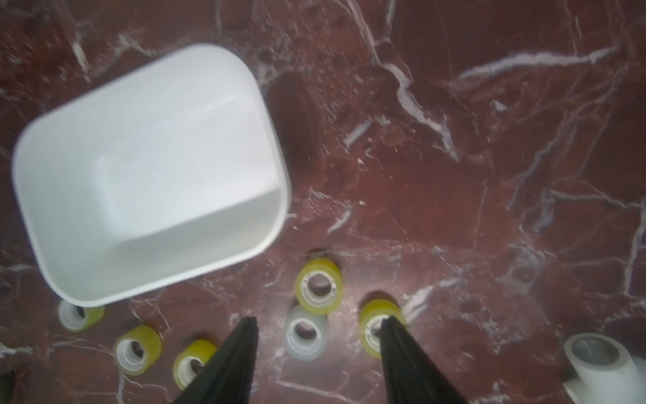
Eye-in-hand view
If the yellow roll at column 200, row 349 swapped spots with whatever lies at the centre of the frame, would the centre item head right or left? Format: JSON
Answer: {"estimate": "left"}
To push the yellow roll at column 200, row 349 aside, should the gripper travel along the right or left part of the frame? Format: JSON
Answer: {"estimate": "left"}
